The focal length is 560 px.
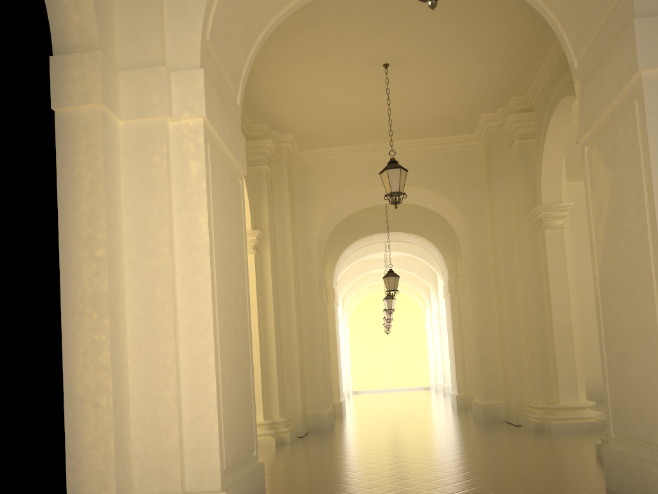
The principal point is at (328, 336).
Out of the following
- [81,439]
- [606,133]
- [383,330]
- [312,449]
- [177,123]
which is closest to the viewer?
[81,439]

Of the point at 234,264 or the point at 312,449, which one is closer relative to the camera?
the point at 234,264

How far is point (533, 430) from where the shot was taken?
10732 millimetres

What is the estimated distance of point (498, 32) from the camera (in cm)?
902

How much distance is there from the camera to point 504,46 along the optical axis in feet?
30.9

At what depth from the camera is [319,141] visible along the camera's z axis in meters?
12.8

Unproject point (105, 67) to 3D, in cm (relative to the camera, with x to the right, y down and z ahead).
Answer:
(-180, -216, 452)

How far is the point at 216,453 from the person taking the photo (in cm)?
464

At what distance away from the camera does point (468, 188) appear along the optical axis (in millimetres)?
13055

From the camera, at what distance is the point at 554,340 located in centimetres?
1063

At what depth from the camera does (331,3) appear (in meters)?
8.05

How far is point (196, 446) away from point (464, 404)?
13.6 m

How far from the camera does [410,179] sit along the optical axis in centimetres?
1320

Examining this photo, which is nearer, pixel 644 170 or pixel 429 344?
pixel 644 170

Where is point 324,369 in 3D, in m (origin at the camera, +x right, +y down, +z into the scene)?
(-0.10, 0.78, 13.50)

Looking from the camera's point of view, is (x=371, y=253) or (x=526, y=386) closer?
(x=526, y=386)

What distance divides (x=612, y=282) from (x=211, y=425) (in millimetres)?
3920

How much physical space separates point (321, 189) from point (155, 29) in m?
8.73

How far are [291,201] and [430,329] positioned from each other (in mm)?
22358

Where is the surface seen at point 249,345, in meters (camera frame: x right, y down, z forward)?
(-0.85, 0.09, 6.00)

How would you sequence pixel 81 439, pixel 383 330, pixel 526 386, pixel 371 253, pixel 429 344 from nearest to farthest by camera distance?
pixel 81 439, pixel 526 386, pixel 371 253, pixel 429 344, pixel 383 330

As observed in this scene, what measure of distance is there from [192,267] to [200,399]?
1111mm

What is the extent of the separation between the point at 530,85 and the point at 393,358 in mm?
29332
